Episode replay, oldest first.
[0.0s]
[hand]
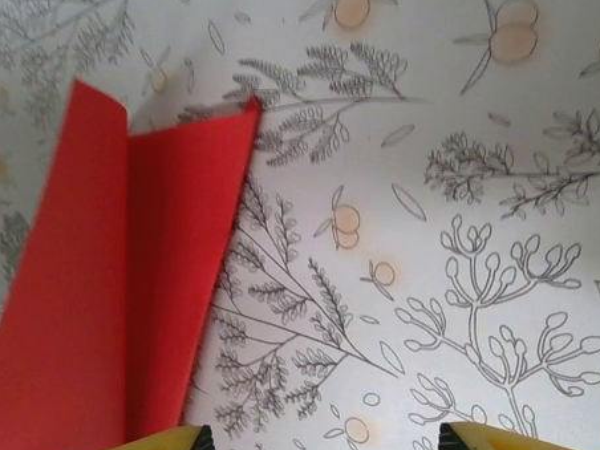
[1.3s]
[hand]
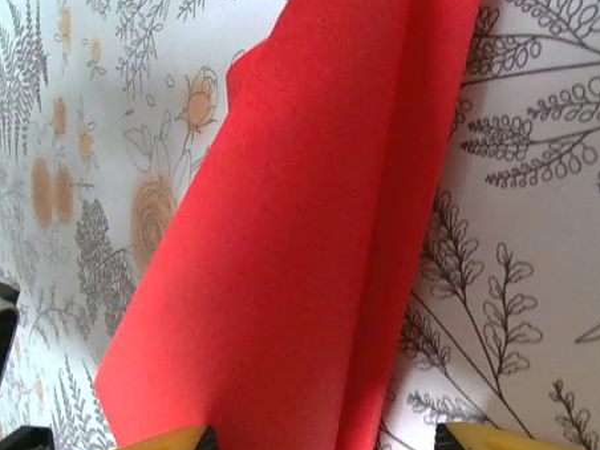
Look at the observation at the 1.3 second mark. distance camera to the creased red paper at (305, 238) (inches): 3.7
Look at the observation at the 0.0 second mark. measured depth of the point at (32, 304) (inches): 6.4
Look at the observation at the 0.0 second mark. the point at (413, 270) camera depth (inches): 5.8
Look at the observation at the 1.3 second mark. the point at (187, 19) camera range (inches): 6.5
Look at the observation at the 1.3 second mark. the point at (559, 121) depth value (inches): 3.1
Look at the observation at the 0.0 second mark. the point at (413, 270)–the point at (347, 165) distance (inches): 1.5
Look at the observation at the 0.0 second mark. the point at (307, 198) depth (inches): 6.6
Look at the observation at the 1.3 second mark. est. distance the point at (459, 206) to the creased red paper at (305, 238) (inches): 1.1
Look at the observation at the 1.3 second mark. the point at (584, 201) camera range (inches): 3.0
